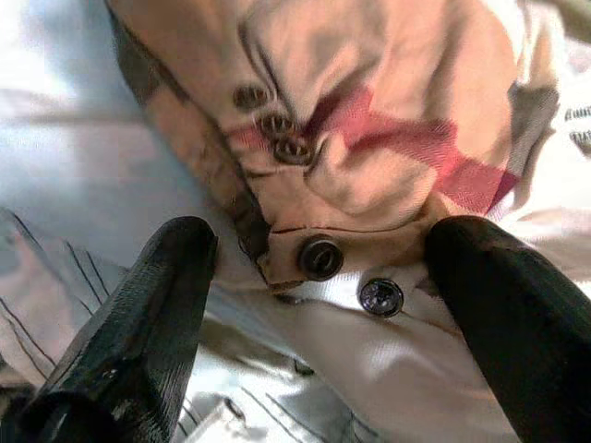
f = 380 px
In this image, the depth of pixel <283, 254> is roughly 9.1cm.
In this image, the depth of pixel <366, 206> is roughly 9.5cm.
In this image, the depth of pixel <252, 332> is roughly 11.5cm.
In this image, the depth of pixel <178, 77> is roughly 9.9cm.
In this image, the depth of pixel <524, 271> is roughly 7.0cm.
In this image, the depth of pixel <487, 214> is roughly 11.2cm.
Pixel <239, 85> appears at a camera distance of 9.4cm.
